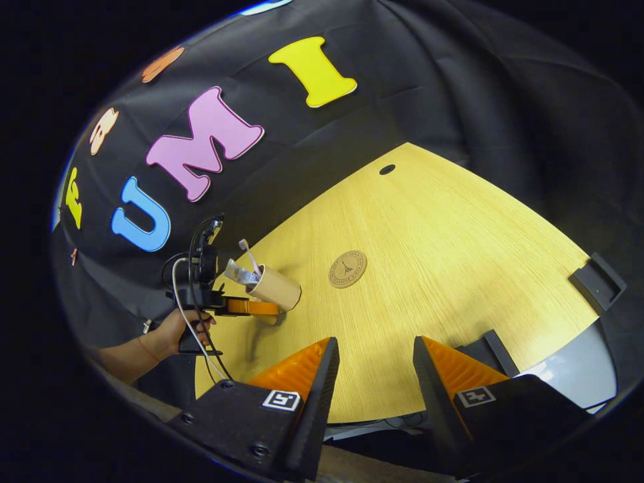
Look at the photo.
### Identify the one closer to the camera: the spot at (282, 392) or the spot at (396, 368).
The spot at (282, 392) is the nearer one.

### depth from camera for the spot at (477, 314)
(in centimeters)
Looks like 17.8 cm.

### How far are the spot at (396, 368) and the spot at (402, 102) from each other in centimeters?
About 77.5 cm, straight-line.

